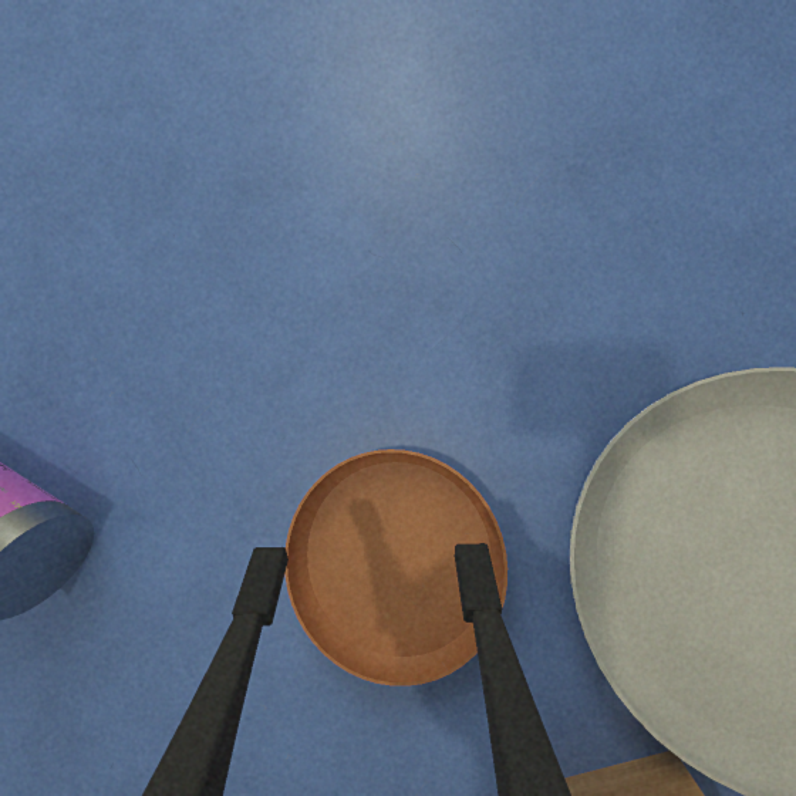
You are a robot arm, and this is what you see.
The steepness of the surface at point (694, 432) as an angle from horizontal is 0 deg.
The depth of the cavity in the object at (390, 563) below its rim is 0.013 metres.
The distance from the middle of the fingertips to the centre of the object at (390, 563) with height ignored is 0.018 metres.
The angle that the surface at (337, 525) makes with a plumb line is 90 deg.
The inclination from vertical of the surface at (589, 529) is 59 deg.
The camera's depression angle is 78 deg.
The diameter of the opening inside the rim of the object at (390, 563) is 0.099 metres.
